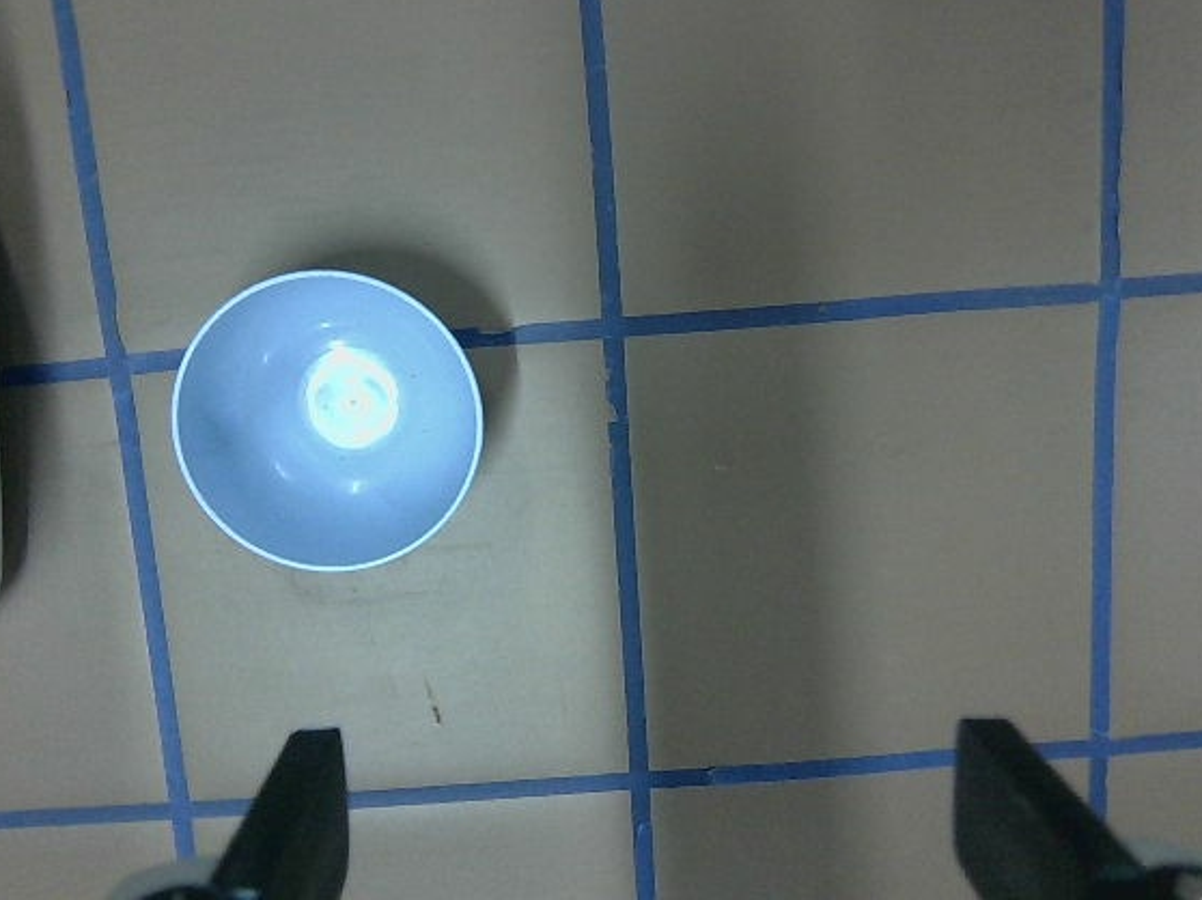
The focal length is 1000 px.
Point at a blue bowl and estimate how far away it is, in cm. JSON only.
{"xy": [328, 414], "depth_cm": 49.9}
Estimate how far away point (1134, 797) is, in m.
0.525
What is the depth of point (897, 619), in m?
0.513
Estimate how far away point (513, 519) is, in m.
0.510
